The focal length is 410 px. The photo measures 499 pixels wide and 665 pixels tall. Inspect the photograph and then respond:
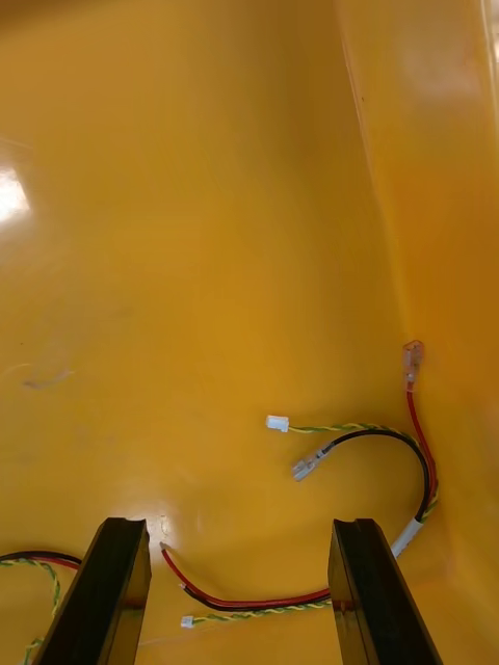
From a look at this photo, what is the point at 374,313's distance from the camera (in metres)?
0.16

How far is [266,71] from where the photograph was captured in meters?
0.14

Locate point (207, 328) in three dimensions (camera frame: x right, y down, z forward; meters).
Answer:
(-0.013, -0.001, 0.158)

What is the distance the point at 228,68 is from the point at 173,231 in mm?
58

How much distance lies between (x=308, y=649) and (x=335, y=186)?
0.20 metres

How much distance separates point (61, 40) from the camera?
13.4cm

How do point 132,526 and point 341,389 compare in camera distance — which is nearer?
point 132,526

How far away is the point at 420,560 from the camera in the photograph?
184mm

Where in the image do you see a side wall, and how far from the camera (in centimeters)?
[438, 156], 11.1 centimeters

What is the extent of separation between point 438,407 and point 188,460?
0.333 ft

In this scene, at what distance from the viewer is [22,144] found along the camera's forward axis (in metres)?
0.14

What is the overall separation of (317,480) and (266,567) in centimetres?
4.9

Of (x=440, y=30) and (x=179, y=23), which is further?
(x=179, y=23)

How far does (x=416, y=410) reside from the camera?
167 mm

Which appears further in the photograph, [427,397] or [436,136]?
[427,397]

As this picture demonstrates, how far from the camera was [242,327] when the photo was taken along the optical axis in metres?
0.16

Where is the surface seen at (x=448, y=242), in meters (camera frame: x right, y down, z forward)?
(0.060, -0.026, 0.119)

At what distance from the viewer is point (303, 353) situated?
16.1 cm
